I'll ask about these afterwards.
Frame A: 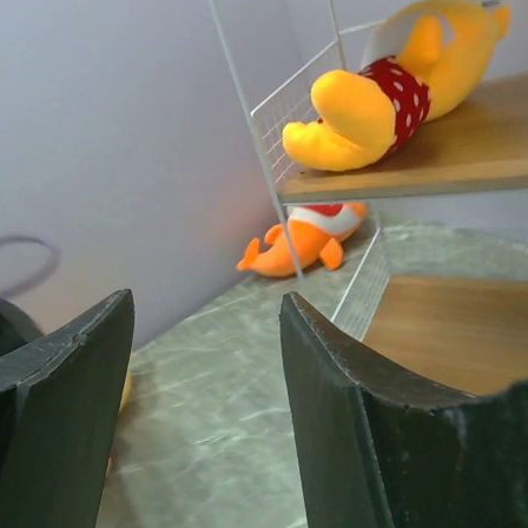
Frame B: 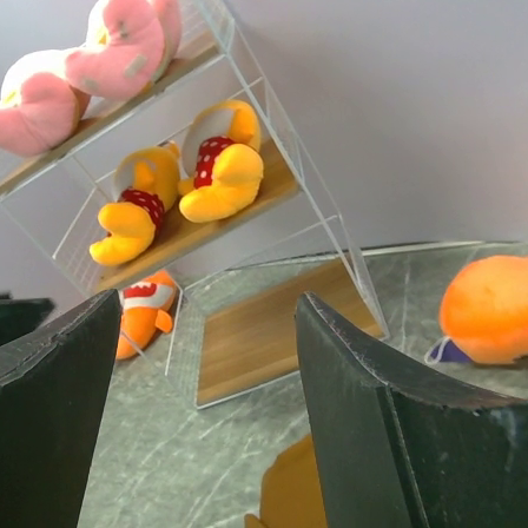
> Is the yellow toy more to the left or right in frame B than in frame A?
left
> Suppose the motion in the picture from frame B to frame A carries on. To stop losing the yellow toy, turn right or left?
right
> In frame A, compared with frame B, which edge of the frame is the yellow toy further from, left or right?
left
